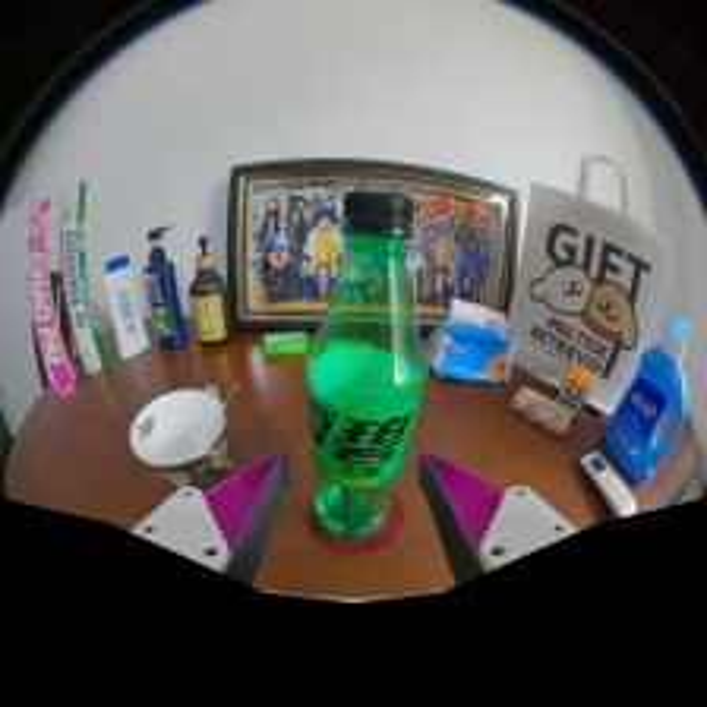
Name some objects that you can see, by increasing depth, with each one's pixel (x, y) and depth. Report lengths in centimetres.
- green plastic bottle: [367, 367], 11.7 cm
- red round coaster: [358, 547], 19.3 cm
- blue detergent bottle: [159, 279], 40.4 cm
- blue tissue pack: [456, 351], 41.3 cm
- brown pump bottle: [209, 295], 44.4 cm
- green small box: [295, 342], 48.1 cm
- framed group photo: [288, 231], 49.5 cm

